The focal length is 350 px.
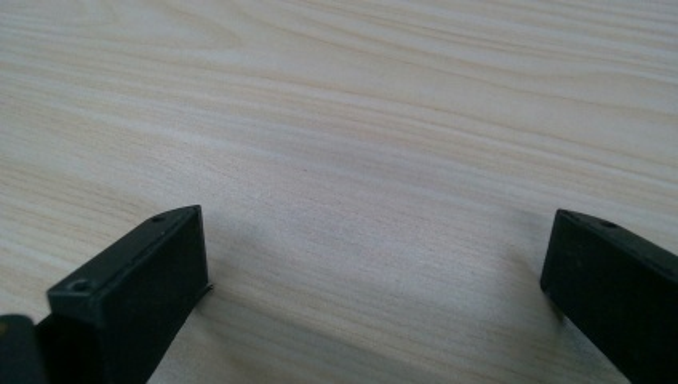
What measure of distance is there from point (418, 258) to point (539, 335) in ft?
0.124

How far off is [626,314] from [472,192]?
2.12 inches

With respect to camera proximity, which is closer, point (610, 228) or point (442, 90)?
point (610, 228)

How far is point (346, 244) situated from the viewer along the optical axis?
0.105 metres

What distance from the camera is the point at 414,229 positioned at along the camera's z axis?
0.107 m

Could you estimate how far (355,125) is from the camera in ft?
0.405

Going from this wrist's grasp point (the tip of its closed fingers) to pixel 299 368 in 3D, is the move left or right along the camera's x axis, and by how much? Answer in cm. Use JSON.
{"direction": "left", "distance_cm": 1.9}

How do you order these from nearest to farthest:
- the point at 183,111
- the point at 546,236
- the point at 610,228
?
1. the point at 610,228
2. the point at 546,236
3. the point at 183,111

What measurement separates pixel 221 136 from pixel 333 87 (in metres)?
0.045

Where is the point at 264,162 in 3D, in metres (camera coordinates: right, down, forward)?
(-0.025, -0.010, 0.117)

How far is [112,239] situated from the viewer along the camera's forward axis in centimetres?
10.5

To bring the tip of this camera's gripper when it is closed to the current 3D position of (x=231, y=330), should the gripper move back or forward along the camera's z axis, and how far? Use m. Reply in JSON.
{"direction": "back", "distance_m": 0.018}

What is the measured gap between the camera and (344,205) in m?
0.110

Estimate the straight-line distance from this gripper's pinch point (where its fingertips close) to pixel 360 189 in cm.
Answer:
0.7

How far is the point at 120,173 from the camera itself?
0.376ft

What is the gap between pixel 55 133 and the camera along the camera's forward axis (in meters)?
0.122

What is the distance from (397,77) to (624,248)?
3.66 inches

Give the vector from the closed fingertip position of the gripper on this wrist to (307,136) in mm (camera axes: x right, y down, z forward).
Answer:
(-19, -26, 9)

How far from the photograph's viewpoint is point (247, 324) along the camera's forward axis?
95 millimetres

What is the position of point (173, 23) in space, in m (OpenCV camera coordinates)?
(-0.070, -0.072, 0.147)

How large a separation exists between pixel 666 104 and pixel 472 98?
7.1cm

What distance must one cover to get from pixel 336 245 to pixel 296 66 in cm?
7.4

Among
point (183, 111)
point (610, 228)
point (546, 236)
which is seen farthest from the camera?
point (183, 111)

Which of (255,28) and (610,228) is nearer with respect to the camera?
(610,228)

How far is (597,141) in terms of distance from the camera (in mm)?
121

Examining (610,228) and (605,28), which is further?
(605,28)

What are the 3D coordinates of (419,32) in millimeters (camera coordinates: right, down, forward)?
(34, -66, 144)
